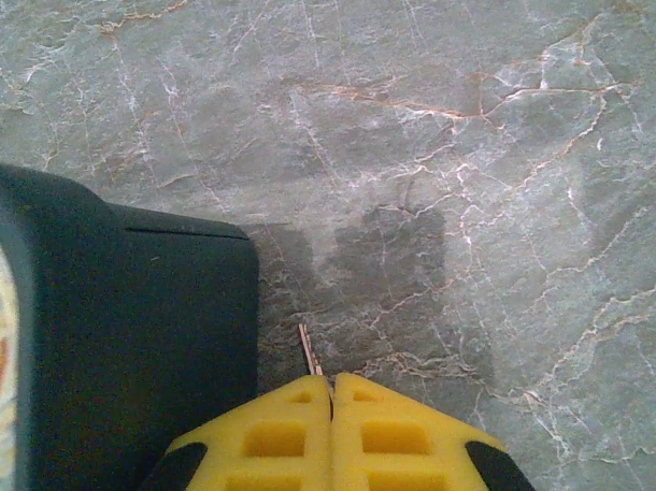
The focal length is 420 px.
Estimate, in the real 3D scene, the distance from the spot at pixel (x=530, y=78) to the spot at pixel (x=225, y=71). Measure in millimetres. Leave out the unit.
82
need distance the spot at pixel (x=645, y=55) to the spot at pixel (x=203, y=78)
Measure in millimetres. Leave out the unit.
115
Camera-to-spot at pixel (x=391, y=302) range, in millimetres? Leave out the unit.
110
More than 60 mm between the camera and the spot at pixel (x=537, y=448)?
yes
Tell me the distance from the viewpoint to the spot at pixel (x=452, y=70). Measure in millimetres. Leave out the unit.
108
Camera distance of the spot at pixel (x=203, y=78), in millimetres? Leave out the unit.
118
